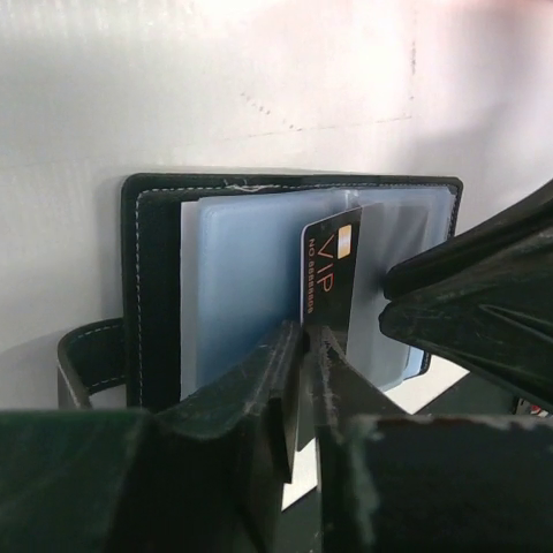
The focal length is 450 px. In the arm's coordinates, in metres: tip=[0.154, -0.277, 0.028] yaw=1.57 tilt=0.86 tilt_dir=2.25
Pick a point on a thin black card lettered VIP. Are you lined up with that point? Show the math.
Thin black card lettered VIP: at (331, 265)
Going straight down, the gripper lands at: (304, 329)
Error right in the image: about 0.016 m
Error up in the image: about 0.018 m
Image right, in the arm's axes = (cos(yaw), sin(yaw)) = (cos(1.57), sin(1.57)) = (0.001, 1.000)
Image up, in the arm's axes = (-sin(yaw), cos(yaw)) = (-1.000, 0.001)
Move = error right * image right + error up * image up = 0.016 * (0.001, 1.000) + 0.018 * (-1.000, 0.001) = (-0.018, 0.016) m
Goal = tip + move = (0.154, -0.277) + (-0.018, 0.016) = (0.136, -0.261) m
Distance to move = sqrt((-0.018)^2 + 0.016^2) = 0.024 m
Lined up (within 0.02 m)? 0.024 >= 0.02, so no
